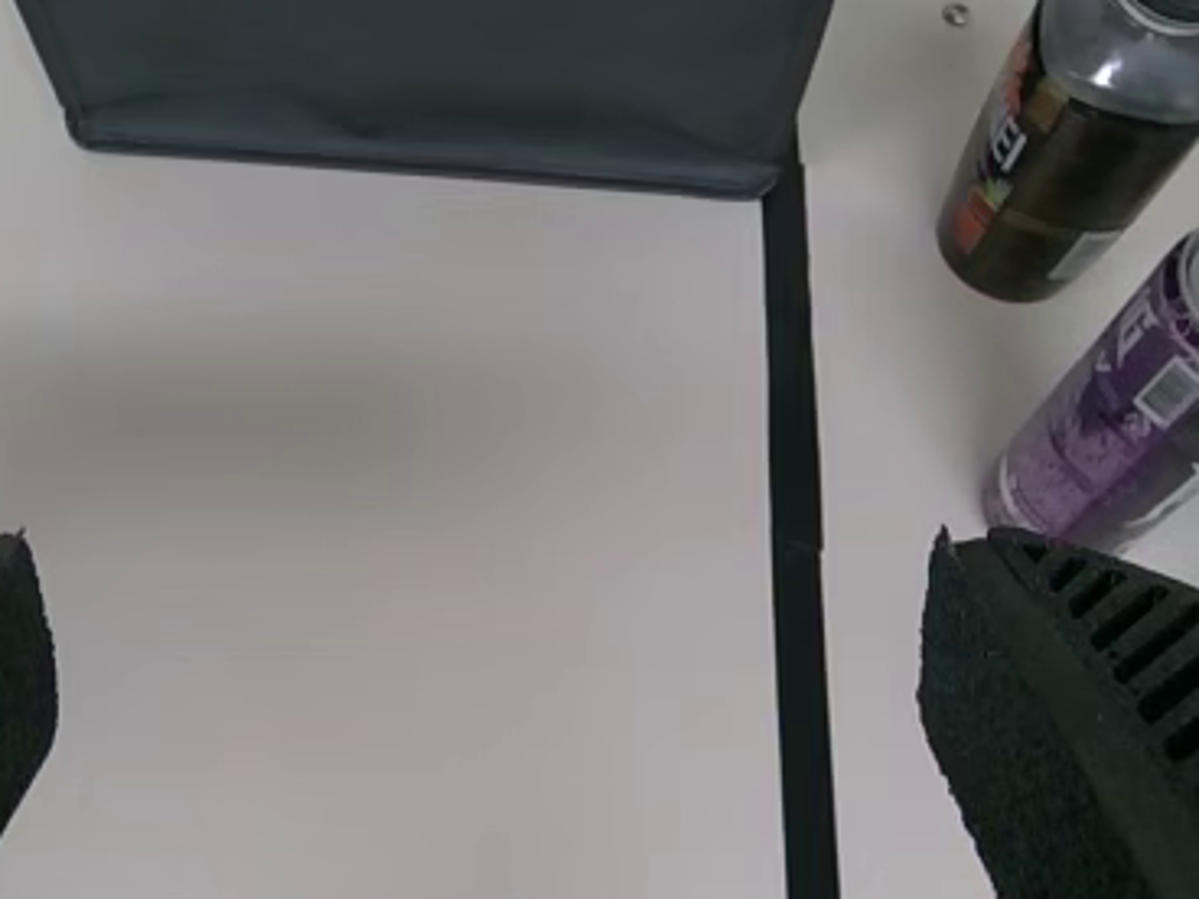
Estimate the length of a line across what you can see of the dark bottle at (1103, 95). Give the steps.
True span ≈ 6.9 cm
Opposite edges: (1014, 47), (1192, 143)
Span in pixels = sqrt((1192 - 1014)^2 + (143 - 47)^2) = 202 px
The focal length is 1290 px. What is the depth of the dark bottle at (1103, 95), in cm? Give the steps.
Depth = focal length * true span / span in pixels = 1290 * 6.9 / 202 = 44.1 cm
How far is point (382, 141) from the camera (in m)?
0.531
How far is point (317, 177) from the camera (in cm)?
53.3
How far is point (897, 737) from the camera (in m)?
0.448
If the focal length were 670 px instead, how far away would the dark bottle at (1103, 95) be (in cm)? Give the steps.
Depth = focal length * true span / span in pixels = 670 * 6.9 / 202 = 22.9 cm
